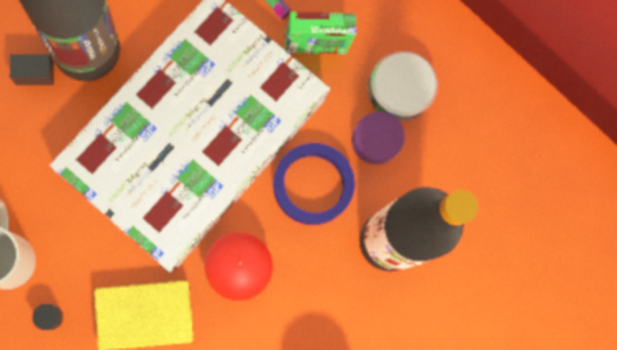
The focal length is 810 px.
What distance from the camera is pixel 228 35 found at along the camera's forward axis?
3.289 feet

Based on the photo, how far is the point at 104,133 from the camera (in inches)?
37.83

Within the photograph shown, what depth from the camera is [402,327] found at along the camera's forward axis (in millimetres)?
1017

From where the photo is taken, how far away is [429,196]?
0.82 m

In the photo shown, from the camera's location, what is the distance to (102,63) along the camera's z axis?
3.241ft

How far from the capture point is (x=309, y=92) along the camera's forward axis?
1001 mm

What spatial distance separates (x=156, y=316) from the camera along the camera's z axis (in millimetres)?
954

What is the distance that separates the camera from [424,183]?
1.06m

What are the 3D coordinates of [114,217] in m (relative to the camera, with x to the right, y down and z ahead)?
(-0.231, 0.051, 0.943)

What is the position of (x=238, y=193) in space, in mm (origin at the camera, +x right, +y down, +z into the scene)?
(-85, 22, 975)

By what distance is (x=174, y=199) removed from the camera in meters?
0.96

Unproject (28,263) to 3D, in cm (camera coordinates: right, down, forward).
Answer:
(-33.5, 10.6, 94.1)
